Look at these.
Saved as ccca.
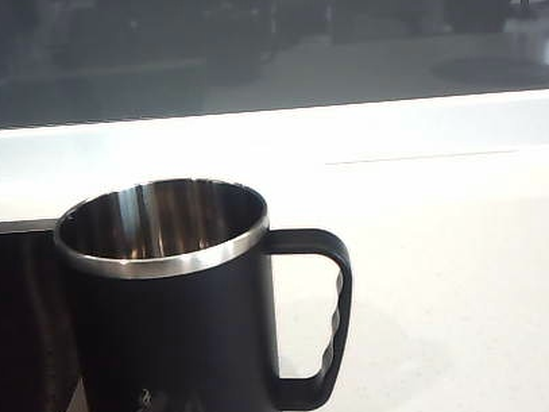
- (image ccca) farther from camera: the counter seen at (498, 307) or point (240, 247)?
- The counter seen at (498, 307)
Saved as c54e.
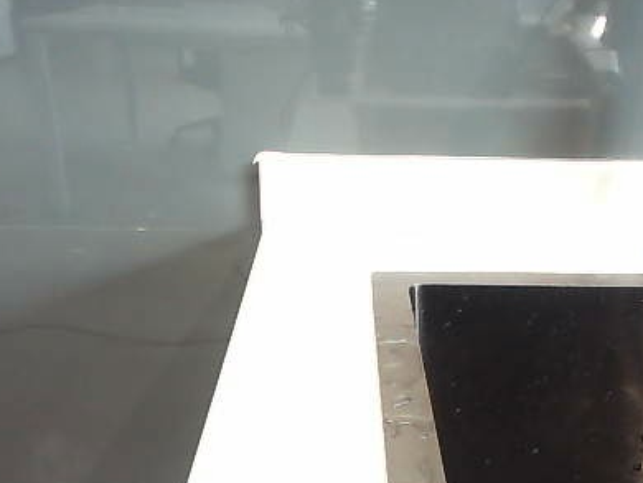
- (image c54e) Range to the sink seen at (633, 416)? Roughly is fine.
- 51 cm
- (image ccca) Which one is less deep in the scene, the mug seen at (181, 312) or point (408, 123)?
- The mug seen at (181, 312)
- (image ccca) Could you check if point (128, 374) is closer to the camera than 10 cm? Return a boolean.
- False
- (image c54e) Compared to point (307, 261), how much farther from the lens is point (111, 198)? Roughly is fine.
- 11 cm
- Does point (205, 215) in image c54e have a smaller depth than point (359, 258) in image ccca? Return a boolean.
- False
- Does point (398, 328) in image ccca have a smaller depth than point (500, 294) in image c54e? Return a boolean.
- True
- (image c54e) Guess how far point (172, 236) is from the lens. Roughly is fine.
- 66 cm
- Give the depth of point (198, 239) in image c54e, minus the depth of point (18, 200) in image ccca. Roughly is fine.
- 9 cm
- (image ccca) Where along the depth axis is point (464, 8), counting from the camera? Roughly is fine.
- 60 cm
